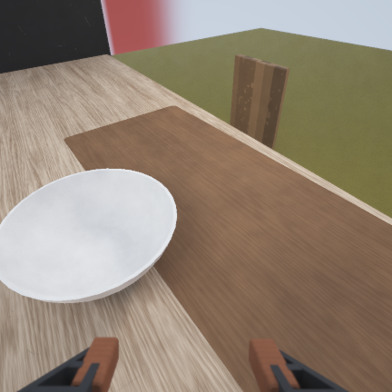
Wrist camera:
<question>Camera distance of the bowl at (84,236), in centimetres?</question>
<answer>About 29.0cm from the camera.</answer>
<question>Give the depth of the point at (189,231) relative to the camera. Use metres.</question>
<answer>Roughly 0.301m from the viewpoint.</answer>
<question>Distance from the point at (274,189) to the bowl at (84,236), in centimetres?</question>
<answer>Straight line: 23.4cm.</answer>
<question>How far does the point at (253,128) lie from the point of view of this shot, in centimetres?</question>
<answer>The point at (253,128) sits about 204.9cm away.</answer>
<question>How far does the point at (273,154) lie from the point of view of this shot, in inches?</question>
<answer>Roughly 16.6in from the viewpoint.</answer>
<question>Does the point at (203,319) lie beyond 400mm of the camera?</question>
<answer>no</answer>
